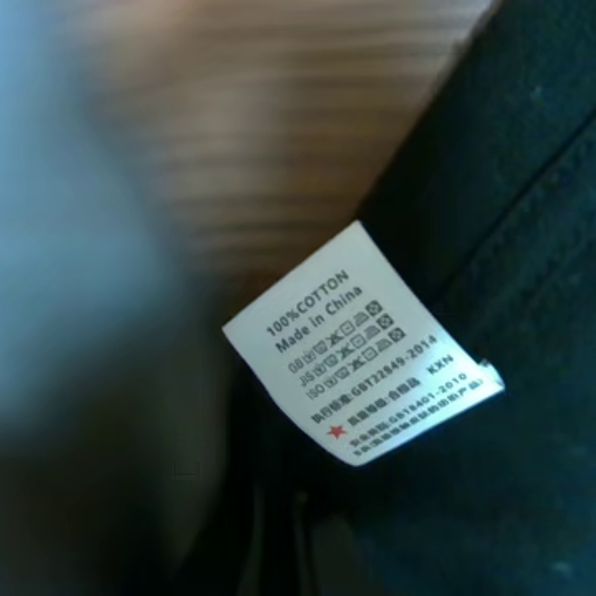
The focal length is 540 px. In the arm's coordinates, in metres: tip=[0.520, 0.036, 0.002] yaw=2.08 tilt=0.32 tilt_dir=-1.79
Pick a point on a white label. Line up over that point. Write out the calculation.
White label: at (368, 374)
Where the gripper would land: (283, 472)
Offset right in the image ~ 0.014 m
Offset up in the image ~ 0.022 m
Image right, in the arm's axes = (cos(yaw), sin(yaw)) = (cos(2.08), sin(2.08)) = (-0.487, 0.873)
Image up, in the arm's axes = (-sin(yaw), cos(yaw)) = (-0.873, -0.487)
Move = offset right * image right + offset up * image up = 0.014 * (-0.487, 0.873) + 0.022 * (-0.873, -0.487) = (-0.026, 0.002) m
Target = tip + move = (0.520, 0.036) + (-0.026, 0.002) = (0.494, 0.038) m
Length of the move = sqrt((-0.026)**2 + 0.002**2) = 0.026 m
Lined up to begin with (within 0.02 m)? 0.026 >= 0.02, so no
